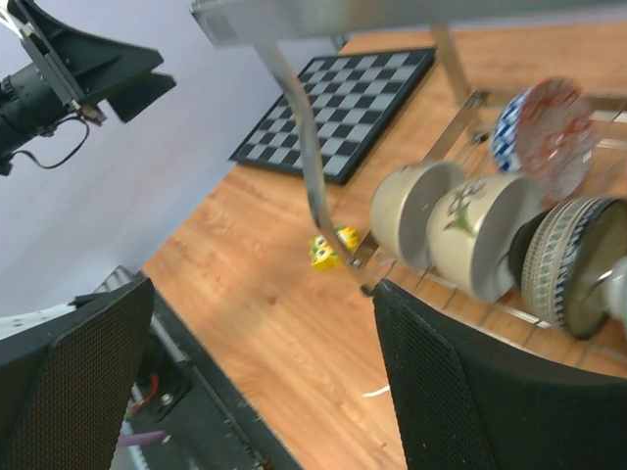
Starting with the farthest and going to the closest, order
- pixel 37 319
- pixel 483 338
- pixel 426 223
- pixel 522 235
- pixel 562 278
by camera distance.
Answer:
pixel 37 319 > pixel 426 223 > pixel 522 235 > pixel 562 278 > pixel 483 338

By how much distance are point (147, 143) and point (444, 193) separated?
620 mm

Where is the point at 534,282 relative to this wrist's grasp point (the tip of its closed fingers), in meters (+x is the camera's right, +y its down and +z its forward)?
(0.177, 0.016, 0.168)

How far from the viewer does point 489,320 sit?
437mm

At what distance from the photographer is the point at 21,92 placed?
36.5 centimetres

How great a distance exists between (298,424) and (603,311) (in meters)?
0.309

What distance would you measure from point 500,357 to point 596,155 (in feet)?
1.666

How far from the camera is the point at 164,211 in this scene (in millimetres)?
876

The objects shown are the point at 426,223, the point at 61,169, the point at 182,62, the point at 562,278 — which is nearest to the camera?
the point at 562,278

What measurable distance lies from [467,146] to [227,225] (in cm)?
41.6

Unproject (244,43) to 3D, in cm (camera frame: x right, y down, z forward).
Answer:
(-4.4, -12.2, 26.4)

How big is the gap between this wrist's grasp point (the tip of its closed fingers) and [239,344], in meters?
0.457

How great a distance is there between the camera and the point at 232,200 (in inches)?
31.51

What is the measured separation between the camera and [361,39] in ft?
3.055

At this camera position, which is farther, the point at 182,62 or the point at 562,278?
the point at 182,62

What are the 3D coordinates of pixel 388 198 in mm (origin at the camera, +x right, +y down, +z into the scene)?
(70, -35, 410)

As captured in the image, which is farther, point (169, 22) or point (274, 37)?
point (169, 22)

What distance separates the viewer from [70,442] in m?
0.087

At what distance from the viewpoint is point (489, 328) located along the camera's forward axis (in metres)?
0.432

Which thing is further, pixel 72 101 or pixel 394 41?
pixel 394 41

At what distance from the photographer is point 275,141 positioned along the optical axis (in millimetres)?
809

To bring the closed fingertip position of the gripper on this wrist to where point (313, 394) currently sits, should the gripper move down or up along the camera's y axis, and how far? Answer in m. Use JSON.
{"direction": "down", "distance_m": 0.161}

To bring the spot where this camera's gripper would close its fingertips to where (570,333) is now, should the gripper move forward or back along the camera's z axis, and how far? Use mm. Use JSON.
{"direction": "forward", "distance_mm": 173}

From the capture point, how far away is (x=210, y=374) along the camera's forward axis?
0.568 m

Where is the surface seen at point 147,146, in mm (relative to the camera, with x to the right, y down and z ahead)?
(-330, -176, 808)

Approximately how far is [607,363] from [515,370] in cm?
37.4

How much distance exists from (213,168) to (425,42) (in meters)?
0.490
